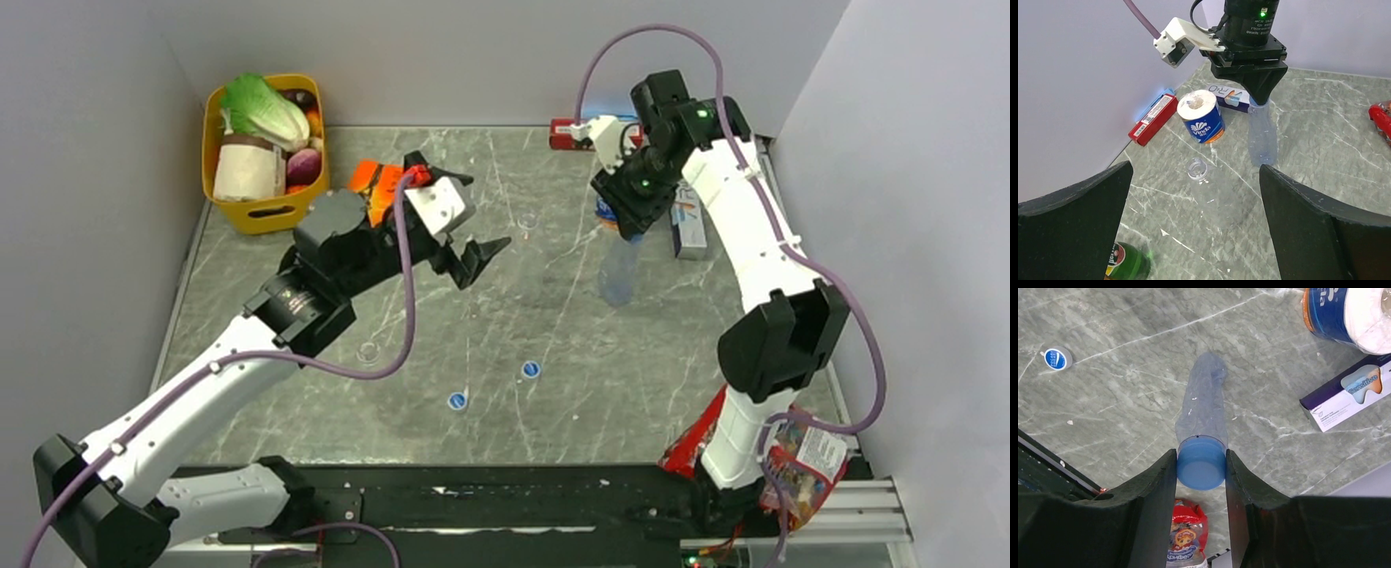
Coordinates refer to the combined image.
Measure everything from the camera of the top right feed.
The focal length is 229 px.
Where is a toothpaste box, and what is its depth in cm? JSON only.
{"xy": [1228, 96], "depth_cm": 66.1}
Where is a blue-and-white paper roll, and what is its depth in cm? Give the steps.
Position in the image: (1201, 117)
Opposite edges: (1190, 93), (1216, 139)
Size in the image = √((1216 − 1190)² + (139 − 93)²) = 53 px
Real size ≈ 14.0 cm
Distance from the camera = focal length × real size / size in the image = 229 × 14.0 / 53 = 60.5 cm
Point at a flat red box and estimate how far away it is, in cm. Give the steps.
Position in the image: (1153, 120)
Opposite edges: (1134, 142), (1174, 96)
Size in the image = √((1174 − 1134)² + (142 − 96)²) = 61 px
Real size ≈ 19.3 cm
Distance from the camera = focal length × real size / size in the image = 229 × 19.3 / 61 = 72.5 cm
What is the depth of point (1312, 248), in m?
0.075
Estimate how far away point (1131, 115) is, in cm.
71.6
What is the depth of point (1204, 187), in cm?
34.9
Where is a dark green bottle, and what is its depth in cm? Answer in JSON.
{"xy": [1125, 262], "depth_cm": 39.6}
